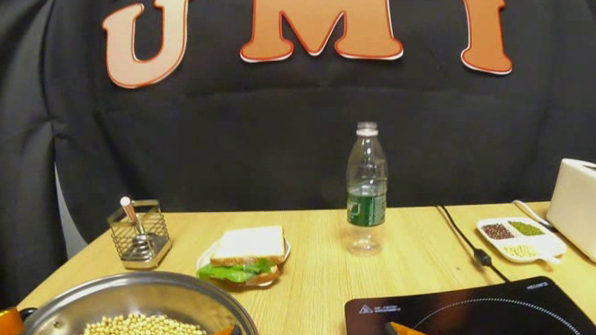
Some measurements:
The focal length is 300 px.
I'd like the distance from the camera to the small divided dish at pixel (521,236). Reply in plain English.

In camera coordinates, the small divided dish at pixel (521,236) has a depth of 15.8 inches.

How far is point (554,228) from me, looking through this camera? Reply in plain English.

As far as I can tell, point (554,228) is 16.3 inches from the camera.

From where the camera sits, does point (531,259) lie nearer than point (544,283)?

no

Between the small divided dish at pixel (521,236) and point (531,259), what's the distance? Reply in plain English.

The distance from the small divided dish at pixel (521,236) to point (531,259) is 3.1 inches.

In three-dimensional space, how far apart are point (554,228) and point (544,283)? Reply in plain English.

Taking depth into account, point (554,228) and point (544,283) are 12.0 inches apart.

Tell me the distance from the viewpoint to point (291,53). Reply in plain English.

From where the picture was taken, point (291,53) is about 24.8 inches away.

What's the length of the vector from point (342,126) to point (291,53)? Reply in plain English.

distance from point (342,126) to point (291,53) is roughly 9.1 inches

